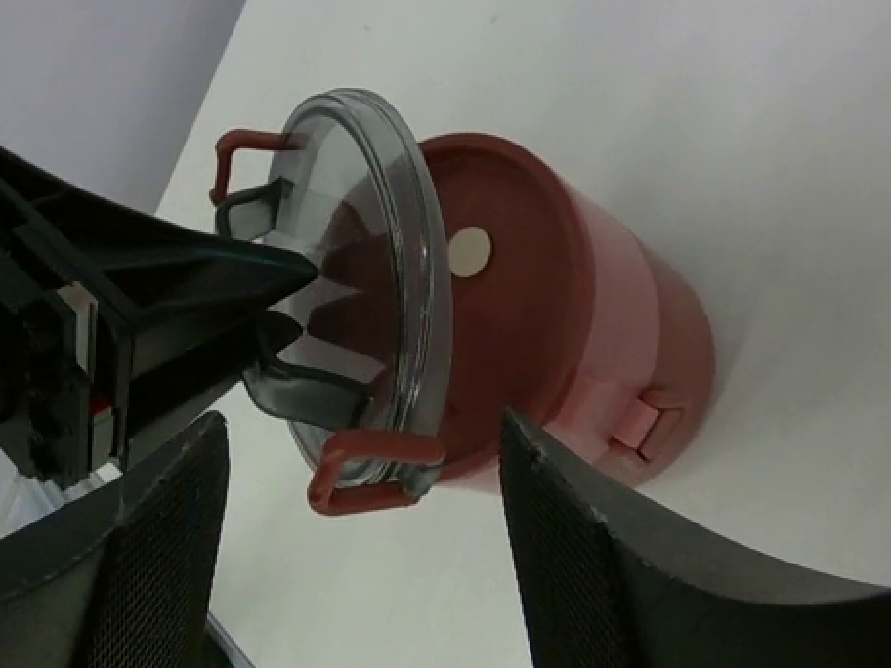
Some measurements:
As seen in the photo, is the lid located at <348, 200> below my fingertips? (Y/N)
N

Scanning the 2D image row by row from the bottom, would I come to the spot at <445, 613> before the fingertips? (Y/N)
Y

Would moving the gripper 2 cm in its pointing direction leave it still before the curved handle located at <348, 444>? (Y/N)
Y

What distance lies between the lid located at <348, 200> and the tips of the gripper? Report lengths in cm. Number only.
13.8

